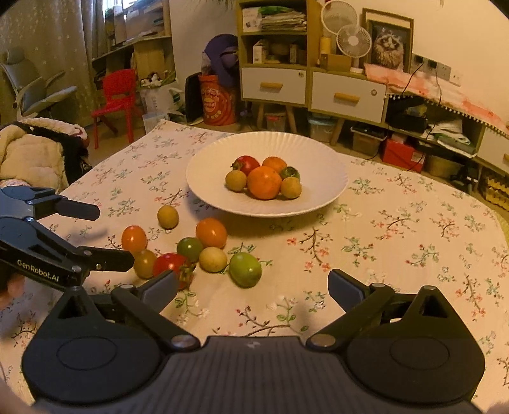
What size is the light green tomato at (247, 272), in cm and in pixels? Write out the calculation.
Physical span ≈ 3.2 cm
Edge pixels: (231, 259), (258, 281)
Span in pixels = √((258 - 231)² + (281 - 259)²) = 35 px
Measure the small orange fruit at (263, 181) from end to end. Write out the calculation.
Physical span ≈ 4.1 cm
Edge pixels: (259, 199), (267, 166)
Span in pixels = √((267 - 259)² + (199 - 166)²) = 34 px
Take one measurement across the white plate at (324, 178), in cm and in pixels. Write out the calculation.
Physical span ≈ 20.4 cm
Edge pixels: (186, 174), (346, 174)
Span in pixels = 346 - 186 = 160 px
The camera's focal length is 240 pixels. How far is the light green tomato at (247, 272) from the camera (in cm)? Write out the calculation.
Distance = focal length · physical span / span in pixels = 240 · 3.2 / 35 = 21.9 cm
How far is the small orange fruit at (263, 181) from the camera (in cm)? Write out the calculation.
Distance = focal length · physical span / span in pixels = 240 · 4.1 / 34 = 28.9 cm
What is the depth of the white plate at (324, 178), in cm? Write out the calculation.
Distance = focal length · physical span / span in pixels = 240 · 20.4 / 160 = 30.6 cm
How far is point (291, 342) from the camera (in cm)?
5.4
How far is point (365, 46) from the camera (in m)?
0.846
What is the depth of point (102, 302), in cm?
7.2
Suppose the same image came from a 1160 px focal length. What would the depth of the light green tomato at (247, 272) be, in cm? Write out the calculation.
Distance = focal length · physical span / span in pixels = 1160 · 3.2 / 35 = 106.1 cm
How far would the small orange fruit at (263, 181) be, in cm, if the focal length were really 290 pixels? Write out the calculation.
Distance = focal length · physical span / span in pixels = 290 · 4.1 / 34 = 35.0 cm
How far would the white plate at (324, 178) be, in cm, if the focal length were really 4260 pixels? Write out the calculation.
Distance = focal length · physical span / span in pixels = 4260 · 20.4 / 160 = 543.1 cm
